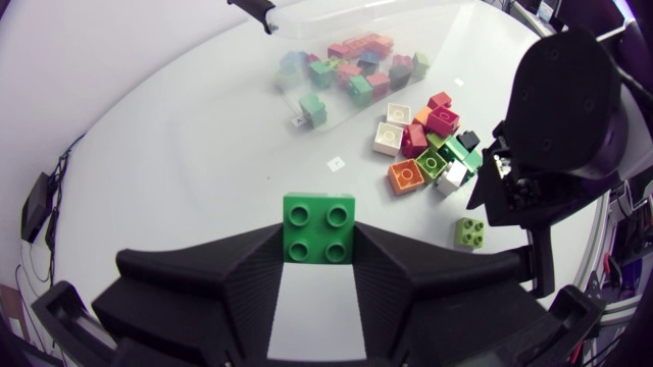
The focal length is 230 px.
closest to lens, the spot at (x=151, y=289) or the spot at (x=389, y=165): the spot at (x=151, y=289)
the dozen duplo bricks at (x=405, y=175) camera range: 0.253 meters
the spot at (x=208, y=206) depth (from camera): 0.270 meters
Euclidean distance the dozen duplo bricks at (x=405, y=175) to the spot at (x=296, y=213): 0.187 meters
estimated depth of the spot at (x=258, y=84): 0.363 meters
distance from camera to the spot at (x=296, y=213): 0.103 meters
